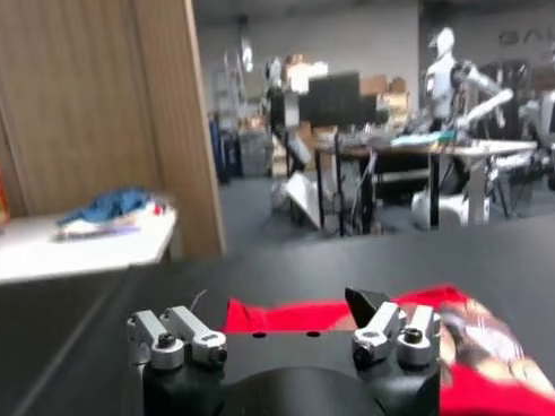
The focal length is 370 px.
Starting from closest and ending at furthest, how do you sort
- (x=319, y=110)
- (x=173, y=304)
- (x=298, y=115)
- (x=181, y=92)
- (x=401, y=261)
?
(x=173, y=304), (x=401, y=261), (x=181, y=92), (x=319, y=110), (x=298, y=115)

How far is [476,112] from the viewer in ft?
8.561

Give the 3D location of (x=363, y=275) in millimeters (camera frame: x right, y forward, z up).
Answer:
(126, 551, -99)

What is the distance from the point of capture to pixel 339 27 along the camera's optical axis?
631.8 centimetres

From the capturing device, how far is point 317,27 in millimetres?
6312

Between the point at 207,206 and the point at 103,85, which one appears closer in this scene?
the point at 207,206

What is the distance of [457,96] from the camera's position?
2.797m

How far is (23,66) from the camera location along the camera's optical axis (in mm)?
1190

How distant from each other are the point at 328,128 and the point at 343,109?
153 millimetres

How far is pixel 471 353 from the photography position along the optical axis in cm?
29.6

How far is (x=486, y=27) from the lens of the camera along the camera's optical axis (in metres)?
6.163

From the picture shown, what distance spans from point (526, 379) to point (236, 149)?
6.526m

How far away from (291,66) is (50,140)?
5779 mm

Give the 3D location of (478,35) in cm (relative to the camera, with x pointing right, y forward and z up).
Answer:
(332.6, 621.8, 284.9)

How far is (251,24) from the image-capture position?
6.299 metres

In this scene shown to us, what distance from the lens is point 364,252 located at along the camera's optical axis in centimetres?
63.1

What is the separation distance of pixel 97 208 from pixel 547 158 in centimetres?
174.3

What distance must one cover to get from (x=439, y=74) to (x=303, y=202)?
145.1 cm

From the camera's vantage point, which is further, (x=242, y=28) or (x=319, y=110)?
(x=242, y=28)

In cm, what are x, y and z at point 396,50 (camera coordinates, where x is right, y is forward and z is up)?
(203.4, 643.0, 270.5)

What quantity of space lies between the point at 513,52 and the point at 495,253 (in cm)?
723.3

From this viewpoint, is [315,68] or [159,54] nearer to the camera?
[159,54]

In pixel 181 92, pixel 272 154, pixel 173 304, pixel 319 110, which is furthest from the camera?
pixel 272 154
